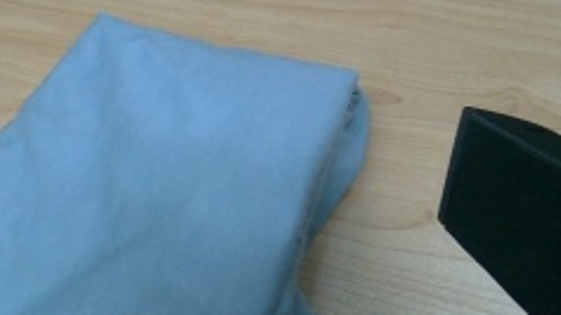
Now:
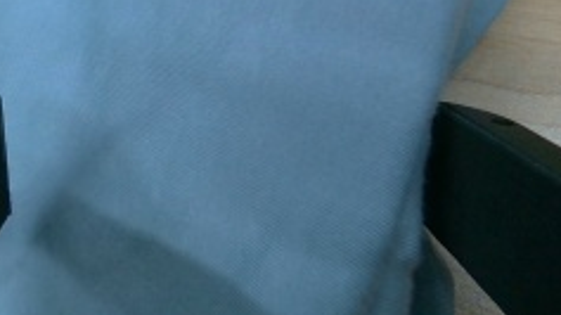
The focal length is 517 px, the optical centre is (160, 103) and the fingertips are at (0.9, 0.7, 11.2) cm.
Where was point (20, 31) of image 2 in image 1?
[56, 179]
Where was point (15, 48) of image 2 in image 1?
[53, 190]
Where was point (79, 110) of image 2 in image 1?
[97, 231]
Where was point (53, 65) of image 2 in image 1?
[80, 202]
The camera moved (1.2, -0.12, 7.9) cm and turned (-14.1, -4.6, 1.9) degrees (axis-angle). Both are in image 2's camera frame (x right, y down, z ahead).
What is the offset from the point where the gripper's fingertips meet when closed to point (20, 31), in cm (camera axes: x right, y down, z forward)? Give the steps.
Match in image 1: (56, 179)
Lens distortion: small
Corrected for the turn = (56, 179) rotated by (14.1, 4.6, -1.9) degrees = (100, 54)
Shift in x = 100 - 20 = 80 px
Pixels from centre = 100 - 160 = -60 px
Depth = (focal length * move right - pixels from centre * move ahead) / shift = (517 * 1.2 - (-60) * 7.9) / 80 = (620.4 - (-474)) / 80 = 1094.4 / 80 = 13.7 cm
Right of the camera = (x - centre x) * depth / focal length = (20 - 160) * 13.7 / 517 = -3.7 cm
Down from the camera = (y - centre y) * depth / focal length = (31 - 103) * 13.7 / 517 = -1.9 cm
From the fingertips = (right, down, depth) - fingertips = (-3.7, -1.9, 13.7) - (0.9, 0.7, 11.2) = (-4.6, -2.6, 2.5) cm
If I closed now, would that point be between the fingertips? no
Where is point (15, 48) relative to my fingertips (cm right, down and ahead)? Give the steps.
Match in image 1: (53, 190)
Lens distortion: small
Corrected for the turn = (53, 190) rotated by (14.1, 4.6, -1.9) degrees = (98, 64)
Shift in x = 98 - 15 = 83 px
Pixels from centre = 98 - 160 = -62 px
Depth = (focal length * move right - pixels from centre * move ahead) / shift = (517 * 1.2 - (-62) * 7.9) / 83 = (620.4 - (-489.8)) / 83 = 1110.2 / 83 = 13.4 cm
Right of the camera = (x - centre x) * depth / focal length = (15 - 160) * 13.4 / 517 = -3.8 cm
Down from the camera = (y - centre y) * depth / focal length = (48 - 103) * 13.4 / 517 = -1.4 cm
From the fingertips = (right, down, depth) - fingertips = (-3.8, -1.4, 13.4) - (0.9, 0.7, 11.2) = (-4.7, -2.1, 2.2) cm
If I closed now, would that point be between the fingertips? no
